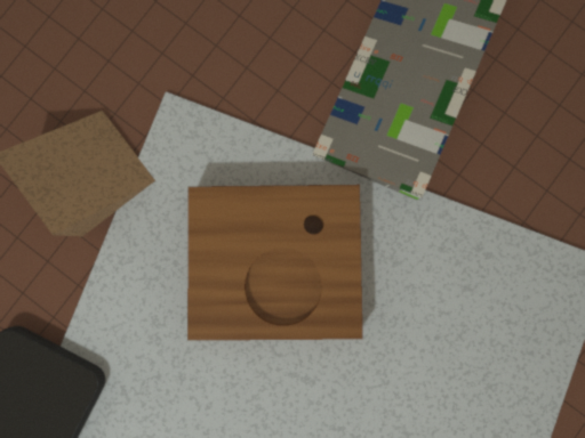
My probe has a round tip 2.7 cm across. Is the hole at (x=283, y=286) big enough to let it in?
yes
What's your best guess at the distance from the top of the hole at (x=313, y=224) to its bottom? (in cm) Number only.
1.2
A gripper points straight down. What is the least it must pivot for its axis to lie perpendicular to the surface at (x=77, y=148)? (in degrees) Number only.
29
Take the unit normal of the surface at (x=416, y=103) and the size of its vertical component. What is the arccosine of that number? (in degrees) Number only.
10
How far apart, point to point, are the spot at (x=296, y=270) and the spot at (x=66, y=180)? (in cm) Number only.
14.3
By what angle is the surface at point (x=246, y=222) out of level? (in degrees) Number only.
0
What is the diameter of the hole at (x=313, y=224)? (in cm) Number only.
1.2
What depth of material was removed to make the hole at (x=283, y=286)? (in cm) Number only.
0.4
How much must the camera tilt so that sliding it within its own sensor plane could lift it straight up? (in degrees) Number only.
86
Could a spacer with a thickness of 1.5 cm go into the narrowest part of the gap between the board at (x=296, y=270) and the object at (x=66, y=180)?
yes
